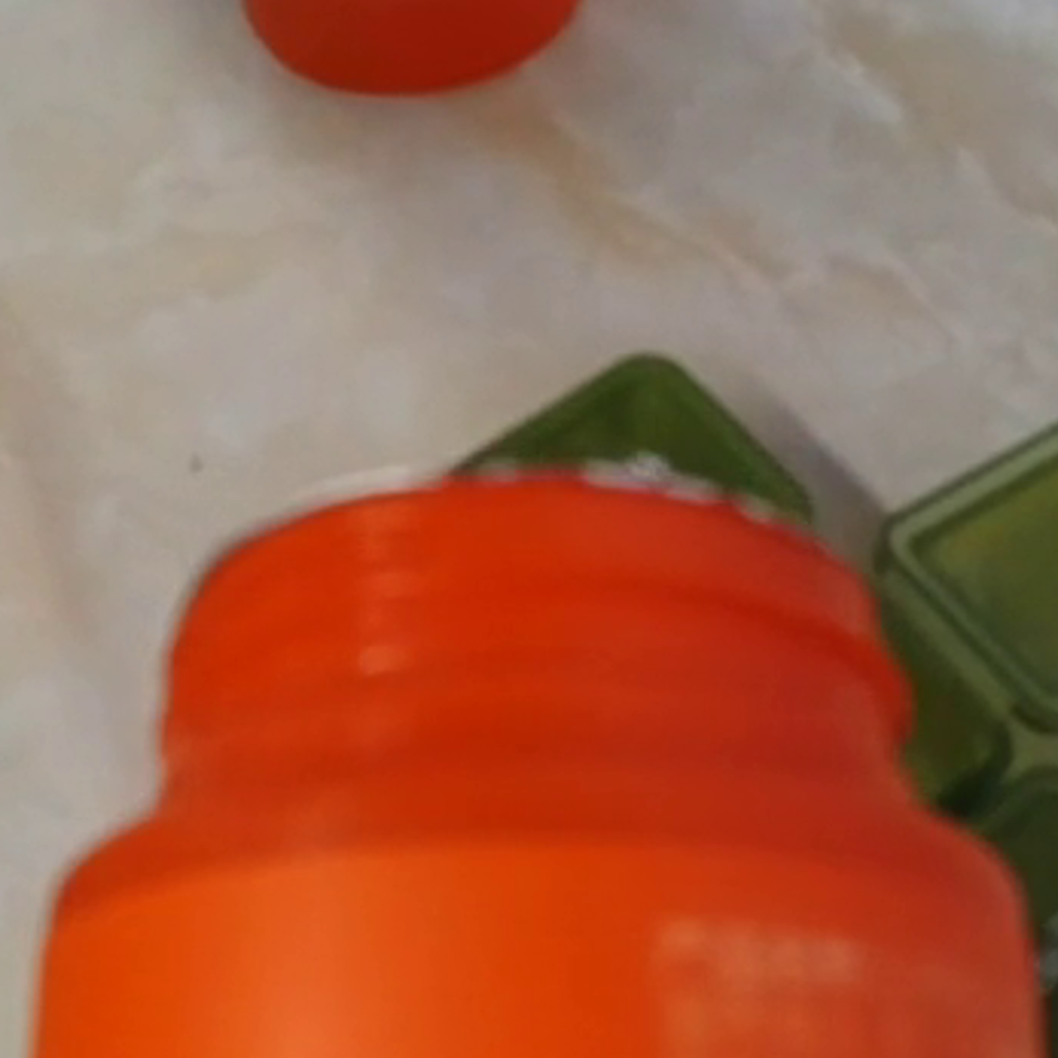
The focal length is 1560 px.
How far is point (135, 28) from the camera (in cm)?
22.3
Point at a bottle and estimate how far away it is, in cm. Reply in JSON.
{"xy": [538, 1044], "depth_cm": 5.5}
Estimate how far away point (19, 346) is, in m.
0.197
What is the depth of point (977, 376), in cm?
18.5
